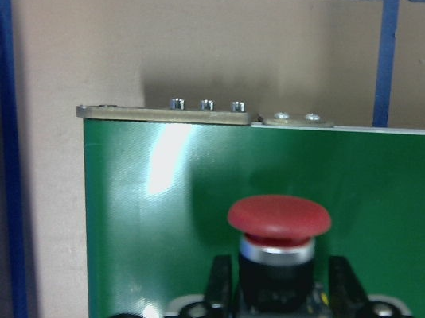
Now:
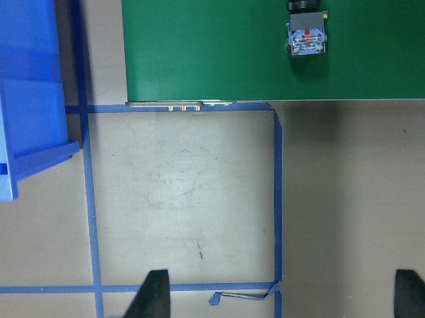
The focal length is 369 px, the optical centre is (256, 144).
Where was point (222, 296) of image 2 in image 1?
out of view
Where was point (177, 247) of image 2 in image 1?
out of view
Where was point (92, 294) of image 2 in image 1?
out of view
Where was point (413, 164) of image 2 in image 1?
out of view
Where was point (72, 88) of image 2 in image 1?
[2, 298]
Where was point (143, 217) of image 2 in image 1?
out of view
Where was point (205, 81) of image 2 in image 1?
out of view
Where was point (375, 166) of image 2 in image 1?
out of view
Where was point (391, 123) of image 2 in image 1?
out of view
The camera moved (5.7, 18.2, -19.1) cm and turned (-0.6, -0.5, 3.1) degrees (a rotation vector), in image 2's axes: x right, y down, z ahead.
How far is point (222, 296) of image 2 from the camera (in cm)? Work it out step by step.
Match in image 1: out of view, so can't triangulate
Depth by eye ≈ 49.4 cm
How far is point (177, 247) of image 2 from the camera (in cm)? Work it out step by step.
Match in image 1: out of view, so can't triangulate
Depth by eye ≈ 48.3 cm
